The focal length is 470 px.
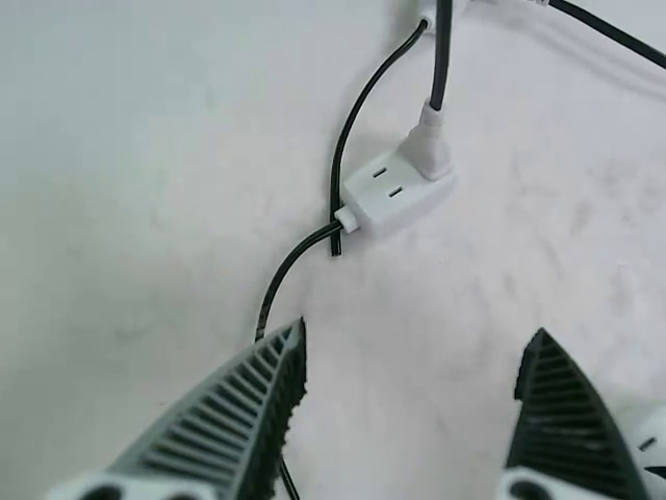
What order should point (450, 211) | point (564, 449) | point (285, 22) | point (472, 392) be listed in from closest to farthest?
point (564, 449) → point (472, 392) → point (450, 211) → point (285, 22)

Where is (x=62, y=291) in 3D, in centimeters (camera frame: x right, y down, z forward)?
(-12.4, 1.8, 21.7)

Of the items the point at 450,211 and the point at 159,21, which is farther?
the point at 159,21

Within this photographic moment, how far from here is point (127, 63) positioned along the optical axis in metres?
0.256

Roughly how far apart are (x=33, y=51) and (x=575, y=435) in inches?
12.24

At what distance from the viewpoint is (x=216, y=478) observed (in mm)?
79

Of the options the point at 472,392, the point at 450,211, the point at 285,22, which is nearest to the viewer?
the point at 472,392

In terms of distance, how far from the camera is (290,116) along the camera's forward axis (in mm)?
239

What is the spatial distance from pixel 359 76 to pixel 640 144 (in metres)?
0.138

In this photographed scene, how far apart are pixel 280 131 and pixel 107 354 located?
0.131 meters

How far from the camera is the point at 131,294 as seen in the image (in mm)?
215

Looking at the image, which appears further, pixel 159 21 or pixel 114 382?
pixel 159 21

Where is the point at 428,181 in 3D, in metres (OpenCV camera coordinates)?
(0.041, -0.030, 0.202)

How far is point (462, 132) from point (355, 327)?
0.108 meters

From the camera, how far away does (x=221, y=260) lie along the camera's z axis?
21.7 cm

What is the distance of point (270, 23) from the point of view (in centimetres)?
25.8

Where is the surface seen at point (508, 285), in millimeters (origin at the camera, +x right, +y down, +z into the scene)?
(77, 15, 205)

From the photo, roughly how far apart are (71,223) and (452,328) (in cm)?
18.5

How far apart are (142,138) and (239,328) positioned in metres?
0.113

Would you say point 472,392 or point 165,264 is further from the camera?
point 165,264

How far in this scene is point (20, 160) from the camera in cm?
24.0

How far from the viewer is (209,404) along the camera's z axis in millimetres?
93

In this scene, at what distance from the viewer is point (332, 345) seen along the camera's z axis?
0.202 metres
